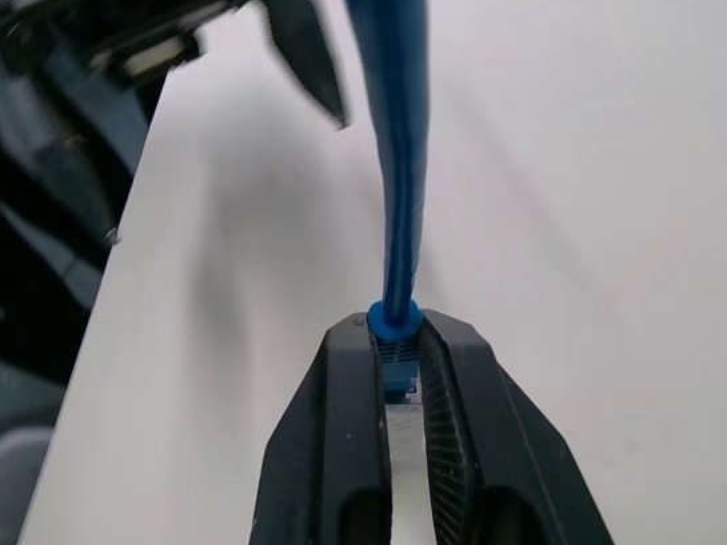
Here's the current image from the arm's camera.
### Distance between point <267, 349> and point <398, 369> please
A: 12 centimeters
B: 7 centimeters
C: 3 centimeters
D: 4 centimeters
A: 12 centimeters

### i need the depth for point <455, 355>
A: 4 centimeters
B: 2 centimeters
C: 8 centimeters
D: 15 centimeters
C: 8 centimeters

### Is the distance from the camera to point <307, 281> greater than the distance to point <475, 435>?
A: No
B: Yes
B: Yes

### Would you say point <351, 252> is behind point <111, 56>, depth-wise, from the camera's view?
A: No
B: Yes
B: Yes

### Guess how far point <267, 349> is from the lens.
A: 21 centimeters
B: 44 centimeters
A: 21 centimeters

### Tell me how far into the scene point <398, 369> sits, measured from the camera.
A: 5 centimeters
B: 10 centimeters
B: 10 centimeters

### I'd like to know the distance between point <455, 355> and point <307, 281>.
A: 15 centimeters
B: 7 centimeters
A: 15 centimeters

